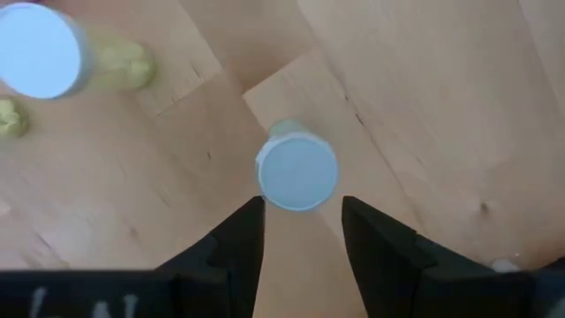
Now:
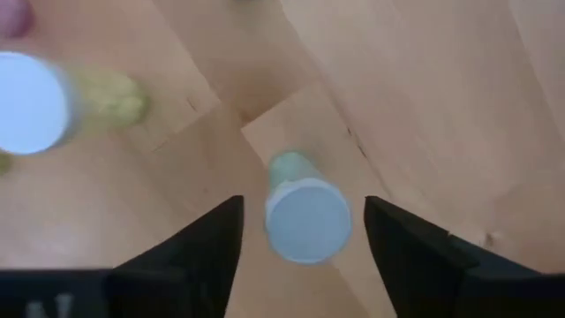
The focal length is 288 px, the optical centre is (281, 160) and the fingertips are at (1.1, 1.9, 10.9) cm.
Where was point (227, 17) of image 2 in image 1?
out of view
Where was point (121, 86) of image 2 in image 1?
[130, 48]
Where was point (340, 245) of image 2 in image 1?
[327, 193]
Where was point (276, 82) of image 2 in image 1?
[276, 50]
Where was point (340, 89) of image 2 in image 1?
[338, 57]
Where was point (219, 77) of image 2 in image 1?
[222, 44]
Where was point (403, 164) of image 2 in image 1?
[400, 132]
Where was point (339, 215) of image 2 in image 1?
[326, 166]
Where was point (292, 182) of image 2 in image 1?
[280, 135]
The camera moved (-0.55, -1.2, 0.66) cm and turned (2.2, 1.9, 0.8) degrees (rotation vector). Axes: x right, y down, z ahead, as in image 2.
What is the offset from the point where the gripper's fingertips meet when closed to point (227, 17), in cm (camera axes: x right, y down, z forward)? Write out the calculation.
Match in image 1: out of view, so can't triangulate
Depth ≈ 12.7 cm
Right of the camera = (x - centre x) * depth / focal length = (227 - 281) * 12.7 / 288 = -2.4 cm
Down from the camera = (y - centre y) * depth / focal length = (17 - 160) * 12.7 / 288 = -6.3 cm
Offset = (right, down, depth) - fingertips = (-2.4, -6.3, 12.7) - (1.1, 1.9, 10.9) = (-3.5, -8.2, 1.8) cm
Between the fingers? no
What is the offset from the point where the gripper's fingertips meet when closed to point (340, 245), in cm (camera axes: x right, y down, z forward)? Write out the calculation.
Match in image 1: (327, 193)
Lens distortion: small
Without the rotation = (327, 193) rotated by (-2.2, -1.9, -0.8) degrees = (318, 203)
Shift in y = 203 - 245 = -42 px
Pixels from centre = 203 - 160 = 43 px
Depth = (focal length * move down - pixels from centre * move ahead) / shift = (288 * (-1.2) - 43 * 0.66) / (-42) = (-345.6 - 28.38) / (-42) = -373.98 / (-42) = 8.9 cm
Right of the camera = (x - centre x) * depth / focal length = (340 - 281) * 8.9 / 288 = 1.8 cm
Down from the camera = (y - centre y) * depth / focal length = (245 - 160) * 8.9 / 288 = 2.6 cm
Offset = (right, down, depth) - fingertips = (1.8, 2.6, 8.9) - (1.1, 1.9, 10.9) = (0.7, 0.7, -2.0) cm
Between the fingers? yes
